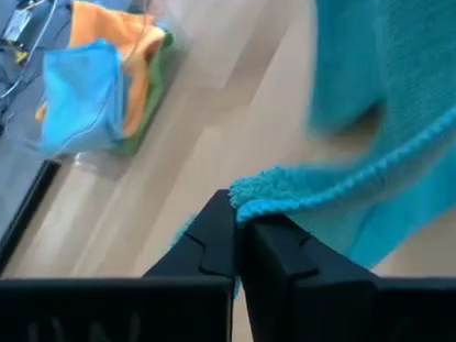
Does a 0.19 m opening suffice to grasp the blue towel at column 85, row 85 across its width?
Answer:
yes
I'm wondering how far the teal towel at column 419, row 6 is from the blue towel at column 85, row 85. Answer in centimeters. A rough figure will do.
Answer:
41 cm
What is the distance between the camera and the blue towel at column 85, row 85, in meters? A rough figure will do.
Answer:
0.47 m
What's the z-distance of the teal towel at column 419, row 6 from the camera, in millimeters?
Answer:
127 mm
